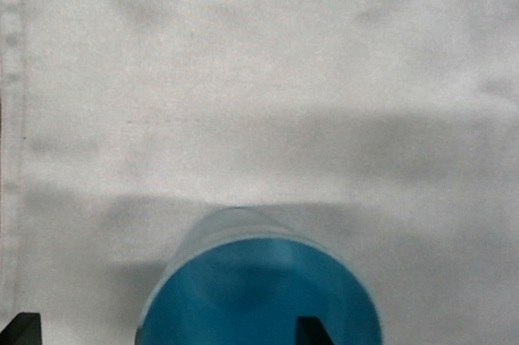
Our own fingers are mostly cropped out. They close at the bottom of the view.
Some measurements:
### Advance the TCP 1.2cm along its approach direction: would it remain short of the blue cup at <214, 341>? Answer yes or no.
Yes

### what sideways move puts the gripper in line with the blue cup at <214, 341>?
Right 0.7in

